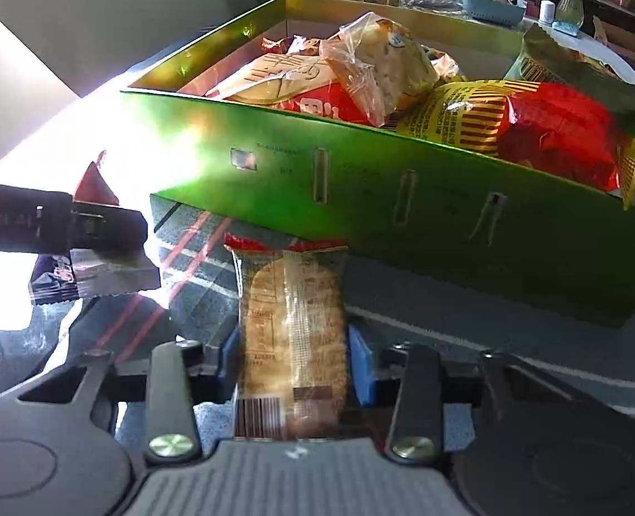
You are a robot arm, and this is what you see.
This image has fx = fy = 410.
- Report the depth value at the surface at [28, 89].
1. 36.2 in
2. 51.4 in
- 1
- Check whether the distance from the camera to the surface at [560, 259] exceeds 4 in.
1. No
2. Yes
- 2
- Determine whether the surface at [426, 403] is positioned farther from the camera than the surface at [61, 264].
1. Yes
2. No
- 2
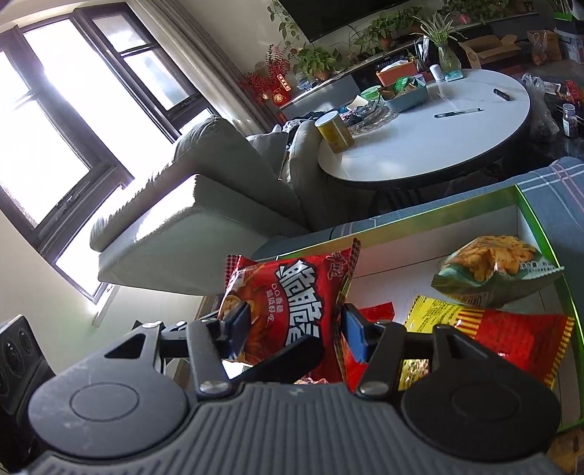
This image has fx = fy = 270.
- Report the depth value at the surface at [150, 130].
1. 13.0 in
2. 6.1 in
3. 58.6 in
4. 27.6 in
- 3
- Check whether the distance from the camera to the surface at [371, 81] exceeds 200 in.
1. No
2. Yes
- 1
- Determine whether the surface at [237, 286] is positioned farther from the camera than the surface at [201, 272].
1. No
2. Yes
- 1
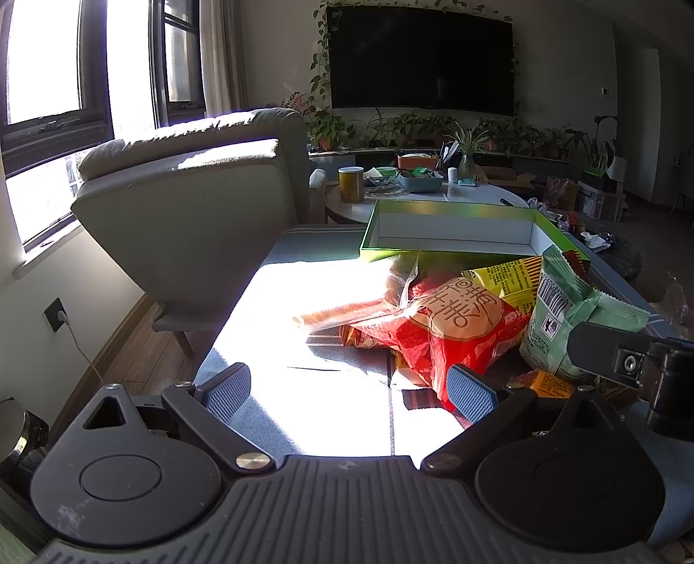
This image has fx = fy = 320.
- Report the depth value at the surface at [370, 100].
1. 87.0 in
2. 53.3 in
- 1
- Check whether the distance from the camera to the surface at [517, 282] exceeds 20 in.
1. Yes
2. No
- 2
- Determine whether the surface at [248, 45] is positioned farther from the camera than the surface at [302, 329].
1. Yes
2. No
- 1
